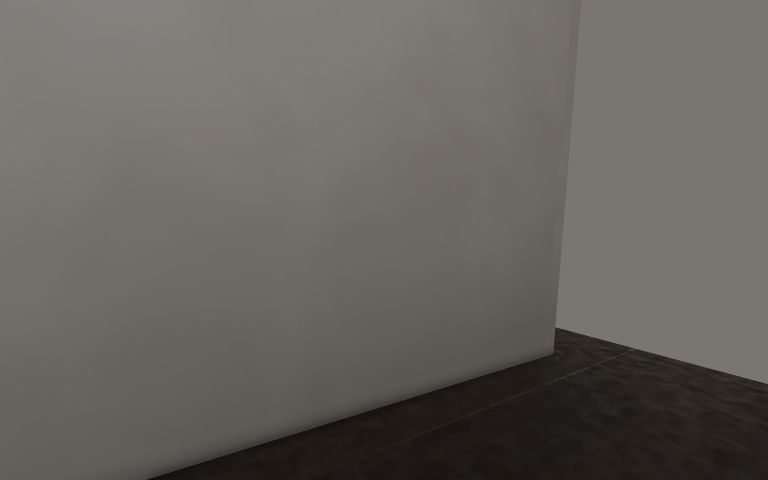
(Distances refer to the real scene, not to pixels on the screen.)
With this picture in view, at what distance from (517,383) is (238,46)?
1.058m

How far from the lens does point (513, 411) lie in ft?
2.826

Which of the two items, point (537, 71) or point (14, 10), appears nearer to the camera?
point (14, 10)

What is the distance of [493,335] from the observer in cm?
108.5

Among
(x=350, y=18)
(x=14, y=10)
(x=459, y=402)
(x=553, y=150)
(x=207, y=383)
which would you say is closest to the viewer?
(x=14, y=10)

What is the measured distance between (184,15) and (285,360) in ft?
2.007

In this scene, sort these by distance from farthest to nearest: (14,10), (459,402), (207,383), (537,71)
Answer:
(537,71)
(459,402)
(207,383)
(14,10)

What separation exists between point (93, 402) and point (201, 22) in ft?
1.976

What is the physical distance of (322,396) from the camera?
748 millimetres

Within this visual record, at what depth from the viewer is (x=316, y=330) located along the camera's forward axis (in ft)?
2.393

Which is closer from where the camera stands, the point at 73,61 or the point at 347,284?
the point at 73,61

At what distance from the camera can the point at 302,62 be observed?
675 millimetres

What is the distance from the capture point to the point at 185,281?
58.3cm

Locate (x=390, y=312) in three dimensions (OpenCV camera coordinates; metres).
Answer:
(0.015, 0.171, 0.841)

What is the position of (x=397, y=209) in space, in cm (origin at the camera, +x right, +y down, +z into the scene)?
(3.1, -7.1, 83.3)

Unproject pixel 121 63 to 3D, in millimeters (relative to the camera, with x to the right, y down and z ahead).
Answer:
(-379, -255, 516)

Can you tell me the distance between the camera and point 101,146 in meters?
0.509

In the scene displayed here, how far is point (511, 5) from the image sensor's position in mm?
1032

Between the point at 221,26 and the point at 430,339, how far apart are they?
797mm

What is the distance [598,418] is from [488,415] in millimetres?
269

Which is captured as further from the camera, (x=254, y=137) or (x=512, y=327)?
(x=512, y=327)

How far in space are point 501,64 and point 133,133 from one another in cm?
92.9

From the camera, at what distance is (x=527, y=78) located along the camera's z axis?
3.613 ft
